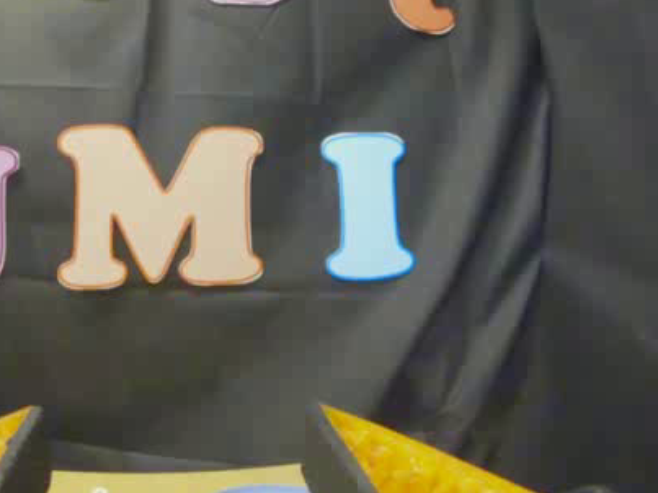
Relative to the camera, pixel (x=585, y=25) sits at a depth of 914 mm.
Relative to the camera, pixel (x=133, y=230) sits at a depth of 822 mm.
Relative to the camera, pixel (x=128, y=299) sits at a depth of 815 mm.
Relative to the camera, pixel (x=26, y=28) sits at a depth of 782 mm.
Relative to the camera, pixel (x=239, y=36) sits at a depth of 906 mm.
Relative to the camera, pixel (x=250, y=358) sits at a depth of 864 mm.
